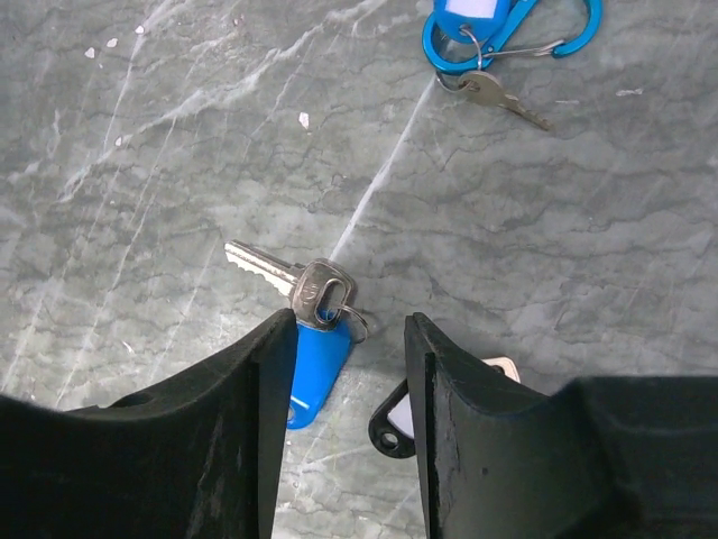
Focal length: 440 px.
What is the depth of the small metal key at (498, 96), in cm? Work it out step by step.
True size ≈ 3.2 cm
Edge pixels: (460, 77), (550, 122)
Apparent size = √((550 - 460)² + (122 - 77)²) = 101 px
Distance from the camera = focal length × true size / apparent size = 440 × 3.2 / 101 = 13.9 cm
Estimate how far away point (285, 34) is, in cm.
15.2
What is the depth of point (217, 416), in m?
0.072
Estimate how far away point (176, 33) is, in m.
0.162
